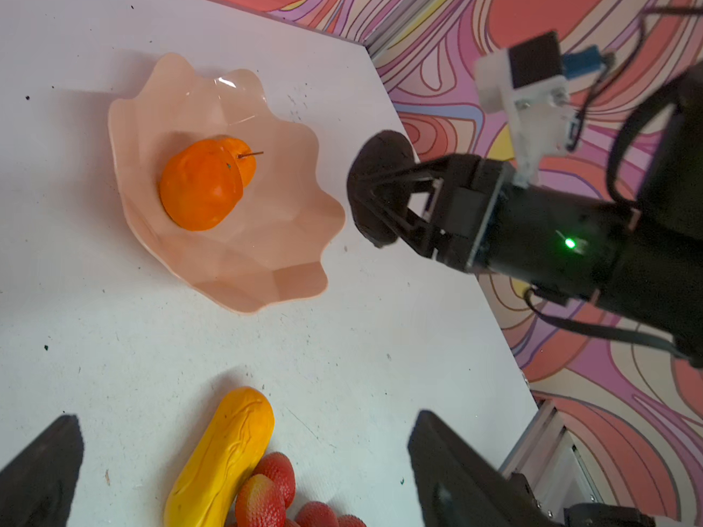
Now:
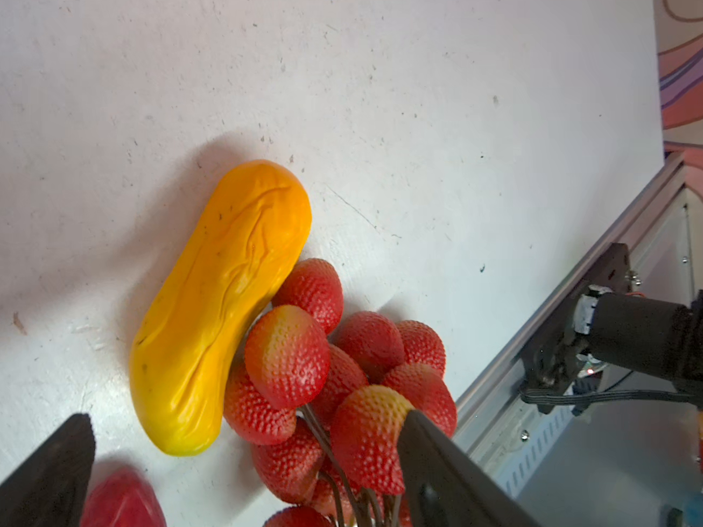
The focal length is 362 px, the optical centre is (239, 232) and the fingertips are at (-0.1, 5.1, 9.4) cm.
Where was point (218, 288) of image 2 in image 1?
[224, 456]
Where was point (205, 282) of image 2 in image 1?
[217, 452]
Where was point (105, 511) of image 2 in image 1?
out of view
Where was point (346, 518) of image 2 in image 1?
out of view
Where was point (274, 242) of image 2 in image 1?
[254, 432]
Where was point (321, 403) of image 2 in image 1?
out of view
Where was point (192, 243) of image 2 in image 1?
[208, 432]
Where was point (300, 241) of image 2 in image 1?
[268, 434]
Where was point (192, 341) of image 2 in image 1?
[208, 488]
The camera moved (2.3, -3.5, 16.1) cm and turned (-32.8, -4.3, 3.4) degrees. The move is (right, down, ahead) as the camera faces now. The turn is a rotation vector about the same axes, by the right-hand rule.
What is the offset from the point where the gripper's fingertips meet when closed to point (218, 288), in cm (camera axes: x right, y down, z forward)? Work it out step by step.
In image 1: (224, 456)
Lens distortion: small, but non-square pixels can throw off triangulation
Estimated depth ≈ 14.1 cm
Right of the camera = (x − centre x) × depth ÷ focal length = (218 − 239) × 14.1 ÷ 362 = -0.8 cm
Down from the camera = (y − centre y) × depth ÷ focal length = (288 − 232) × 14.1 ÷ 362 = 2.2 cm
From the fingertips = (right, down, depth) − fingertips = (-0.8, 2.2, 14.1) − (-0.1, 5.1, 9.4) = (-0.7, -2.9, 4.7) cm
Between the fingers? no
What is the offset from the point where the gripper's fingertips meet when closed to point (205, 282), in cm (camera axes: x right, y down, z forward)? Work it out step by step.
In image 1: (217, 452)
Lens distortion: small, but non-square pixels can throw off triangulation
Estimated depth ≈ 14.3 cm
Right of the camera = (x − centre x) × depth ÷ focal length = (205 − 239) × 14.3 ÷ 362 = -1.3 cm
Down from the camera = (y − centre y) × depth ÷ focal length = (282 − 232) × 14.3 ÷ 362 = 2.0 cm
From the fingertips = (right, down, depth) − fingertips = (-1.3, 2.0, 14.3) − (-0.1, 5.1, 9.4) = (-1.2, -3.1, 4.9) cm
Between the fingers? no
